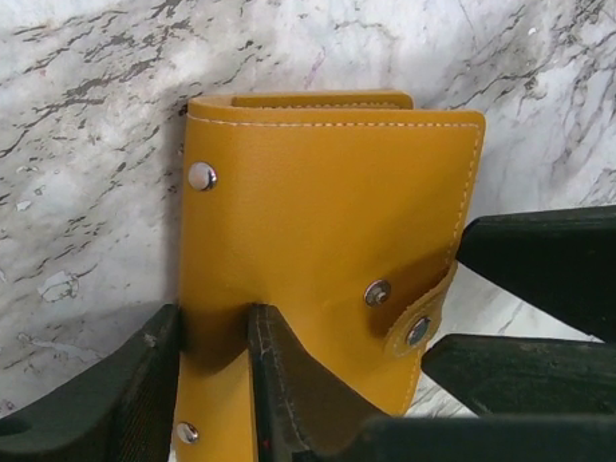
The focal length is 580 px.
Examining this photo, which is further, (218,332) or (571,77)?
(571,77)

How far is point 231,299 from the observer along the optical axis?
14.0 cm

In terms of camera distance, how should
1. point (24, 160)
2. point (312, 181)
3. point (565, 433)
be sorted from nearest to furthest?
point (565, 433)
point (24, 160)
point (312, 181)

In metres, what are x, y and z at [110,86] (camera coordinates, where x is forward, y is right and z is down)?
(0.118, -0.041, -0.030)

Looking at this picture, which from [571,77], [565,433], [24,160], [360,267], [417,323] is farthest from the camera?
[571,77]

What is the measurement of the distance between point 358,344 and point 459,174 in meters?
0.055

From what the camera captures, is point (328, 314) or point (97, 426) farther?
point (328, 314)

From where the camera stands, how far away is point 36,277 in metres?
0.122

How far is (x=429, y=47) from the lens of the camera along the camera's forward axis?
6.81 inches

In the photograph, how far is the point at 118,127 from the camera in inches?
4.81

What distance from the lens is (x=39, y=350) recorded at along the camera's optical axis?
0.421ft

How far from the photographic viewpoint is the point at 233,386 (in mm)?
151

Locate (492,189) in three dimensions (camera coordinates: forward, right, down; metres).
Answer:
(0.218, 0.066, -0.015)

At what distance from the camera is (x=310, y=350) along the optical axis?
161 mm

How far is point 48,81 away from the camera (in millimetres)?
110

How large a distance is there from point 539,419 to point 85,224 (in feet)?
0.362

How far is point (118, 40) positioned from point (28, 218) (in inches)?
1.64

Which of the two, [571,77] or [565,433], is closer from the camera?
[565,433]

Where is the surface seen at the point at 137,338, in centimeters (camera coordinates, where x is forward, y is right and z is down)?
(11.2, -3.4, 2.1)

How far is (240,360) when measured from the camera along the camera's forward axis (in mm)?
149

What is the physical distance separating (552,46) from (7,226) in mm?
185

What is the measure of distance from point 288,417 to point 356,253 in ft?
0.269

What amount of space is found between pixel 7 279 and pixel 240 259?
0.170 ft
